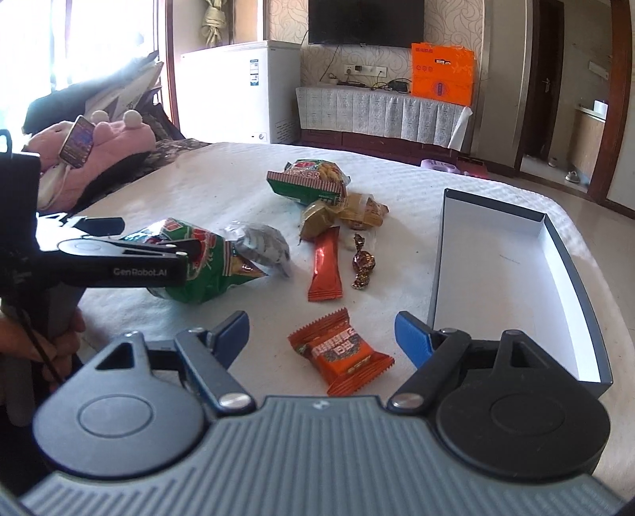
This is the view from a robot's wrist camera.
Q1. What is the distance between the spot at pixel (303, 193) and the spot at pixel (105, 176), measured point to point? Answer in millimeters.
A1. approximately 491 mm

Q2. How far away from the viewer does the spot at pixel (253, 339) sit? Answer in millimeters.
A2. approximately 240 mm

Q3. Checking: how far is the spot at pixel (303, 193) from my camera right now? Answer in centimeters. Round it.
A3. approximately 40 cm

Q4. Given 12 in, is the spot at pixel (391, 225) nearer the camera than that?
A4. no

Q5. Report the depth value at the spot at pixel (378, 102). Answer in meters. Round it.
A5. approximately 1.82 m

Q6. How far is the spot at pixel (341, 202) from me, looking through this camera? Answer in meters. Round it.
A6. approximately 0.38 m

